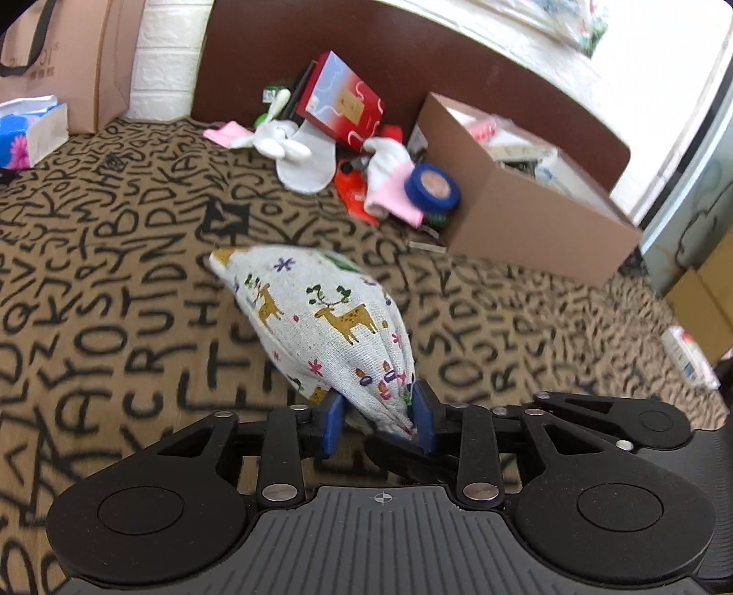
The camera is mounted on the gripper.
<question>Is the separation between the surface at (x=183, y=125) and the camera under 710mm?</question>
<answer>Yes</answer>
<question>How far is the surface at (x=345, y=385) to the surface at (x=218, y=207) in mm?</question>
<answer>240</answer>
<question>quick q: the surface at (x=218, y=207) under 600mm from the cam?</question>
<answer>Yes</answer>
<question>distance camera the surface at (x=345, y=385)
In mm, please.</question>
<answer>129</answer>
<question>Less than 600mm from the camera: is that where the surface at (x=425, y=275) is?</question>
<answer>Yes</answer>
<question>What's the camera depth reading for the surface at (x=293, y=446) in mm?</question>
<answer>78</answer>
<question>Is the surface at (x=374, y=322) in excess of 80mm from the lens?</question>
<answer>Yes</answer>
